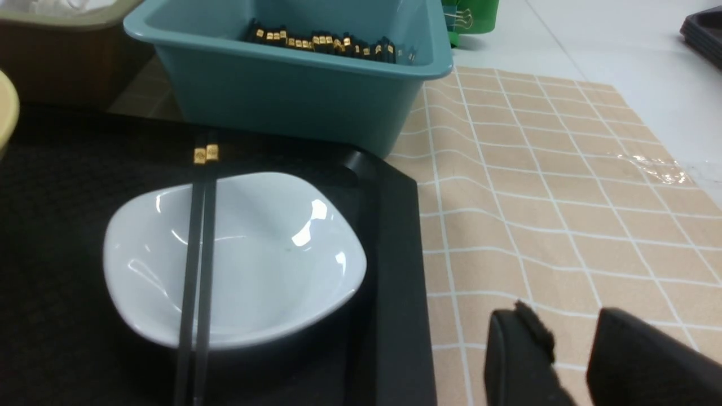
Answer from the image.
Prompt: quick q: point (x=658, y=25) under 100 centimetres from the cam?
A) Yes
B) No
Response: A

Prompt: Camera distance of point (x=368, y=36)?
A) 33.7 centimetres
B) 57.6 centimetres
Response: B

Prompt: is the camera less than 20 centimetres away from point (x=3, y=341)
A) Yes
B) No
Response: B

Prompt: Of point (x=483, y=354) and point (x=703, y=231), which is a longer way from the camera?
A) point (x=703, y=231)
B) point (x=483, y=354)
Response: A

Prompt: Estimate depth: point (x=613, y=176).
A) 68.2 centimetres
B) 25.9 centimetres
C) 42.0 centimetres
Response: C

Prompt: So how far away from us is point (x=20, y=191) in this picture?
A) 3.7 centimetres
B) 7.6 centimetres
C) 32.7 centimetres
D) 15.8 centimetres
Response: C

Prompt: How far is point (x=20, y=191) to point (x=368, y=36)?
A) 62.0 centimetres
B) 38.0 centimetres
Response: B

